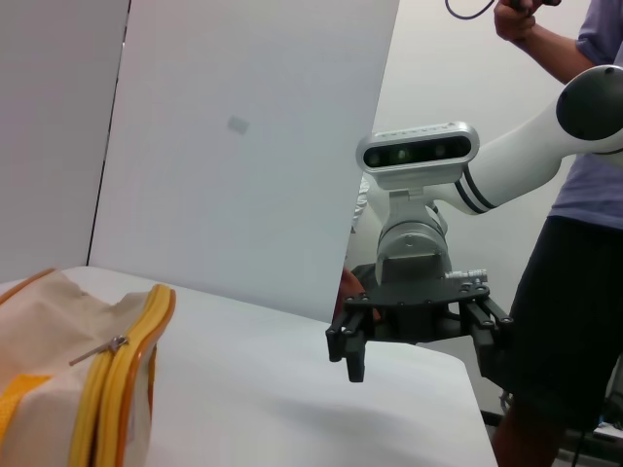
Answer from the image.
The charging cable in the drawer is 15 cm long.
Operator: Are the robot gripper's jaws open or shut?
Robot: Open
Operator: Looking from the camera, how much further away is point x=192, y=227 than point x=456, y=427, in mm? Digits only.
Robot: 333
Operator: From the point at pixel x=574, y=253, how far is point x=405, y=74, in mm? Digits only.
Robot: 1028
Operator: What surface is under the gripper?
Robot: A plain white tabletop is under the gripper.
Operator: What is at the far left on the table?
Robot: A beige bag with yellow-orange trim
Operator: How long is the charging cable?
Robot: 15 cm
